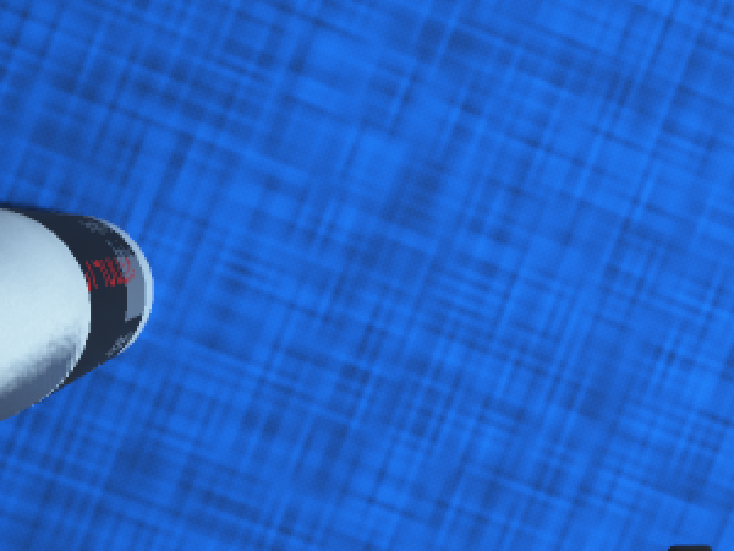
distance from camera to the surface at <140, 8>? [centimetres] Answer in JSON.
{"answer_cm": 34.6}

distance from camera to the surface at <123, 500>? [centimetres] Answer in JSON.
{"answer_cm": 35.3}

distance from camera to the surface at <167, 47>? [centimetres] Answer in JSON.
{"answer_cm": 34.7}

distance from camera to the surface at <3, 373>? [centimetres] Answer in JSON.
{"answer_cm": 22.3}

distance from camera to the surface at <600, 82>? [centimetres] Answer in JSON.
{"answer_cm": 35.4}

